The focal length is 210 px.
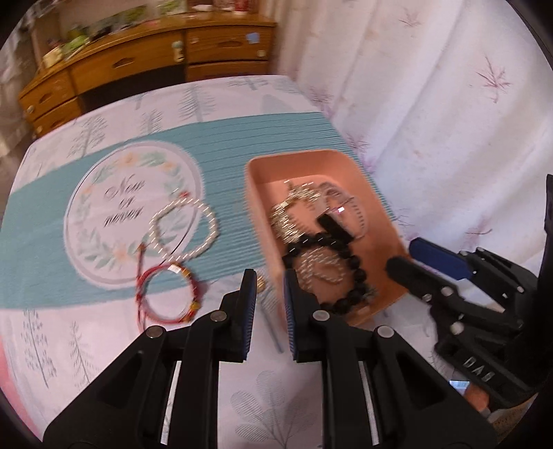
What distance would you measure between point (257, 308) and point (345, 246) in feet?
0.361

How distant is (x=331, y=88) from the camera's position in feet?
1.737

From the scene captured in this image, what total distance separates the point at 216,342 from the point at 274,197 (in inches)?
7.46

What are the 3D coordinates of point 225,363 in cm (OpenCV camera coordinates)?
(-4.1, 13.1, 15.6)

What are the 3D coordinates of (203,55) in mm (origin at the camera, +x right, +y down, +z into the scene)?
(-263, -628, 612)

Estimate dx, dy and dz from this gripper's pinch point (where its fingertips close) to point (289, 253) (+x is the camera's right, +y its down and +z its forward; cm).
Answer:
(1.7, -0.1, 7.0)

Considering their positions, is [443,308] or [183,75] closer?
[443,308]

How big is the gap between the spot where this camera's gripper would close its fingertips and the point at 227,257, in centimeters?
8.6

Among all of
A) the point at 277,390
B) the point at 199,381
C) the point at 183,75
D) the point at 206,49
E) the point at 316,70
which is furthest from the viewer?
the point at 183,75

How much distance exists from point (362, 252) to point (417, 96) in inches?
11.44

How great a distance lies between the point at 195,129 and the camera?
11.21 inches

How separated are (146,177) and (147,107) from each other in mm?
180

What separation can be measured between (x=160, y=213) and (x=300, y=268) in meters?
0.161

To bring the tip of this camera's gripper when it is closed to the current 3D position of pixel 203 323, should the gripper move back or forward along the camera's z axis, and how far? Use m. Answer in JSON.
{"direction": "back", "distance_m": 0.057}

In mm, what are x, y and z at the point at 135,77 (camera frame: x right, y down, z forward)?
(-537, -555, 572)

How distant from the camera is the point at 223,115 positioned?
30.9cm

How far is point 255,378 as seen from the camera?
0.501 ft

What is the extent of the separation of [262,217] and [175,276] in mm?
104

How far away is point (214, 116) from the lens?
305 millimetres

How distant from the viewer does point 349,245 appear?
22.7cm

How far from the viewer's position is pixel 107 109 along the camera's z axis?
293 mm

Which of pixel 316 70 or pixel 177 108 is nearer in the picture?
pixel 177 108

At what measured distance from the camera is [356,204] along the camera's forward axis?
24.1 cm

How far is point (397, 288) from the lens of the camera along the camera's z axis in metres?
0.180

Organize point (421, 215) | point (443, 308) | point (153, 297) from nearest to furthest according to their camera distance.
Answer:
point (443, 308), point (153, 297), point (421, 215)

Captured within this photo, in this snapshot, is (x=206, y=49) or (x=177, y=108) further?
(x=206, y=49)

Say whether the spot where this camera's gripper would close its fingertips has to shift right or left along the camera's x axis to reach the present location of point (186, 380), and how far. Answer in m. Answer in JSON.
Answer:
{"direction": "left", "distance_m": 0.025}
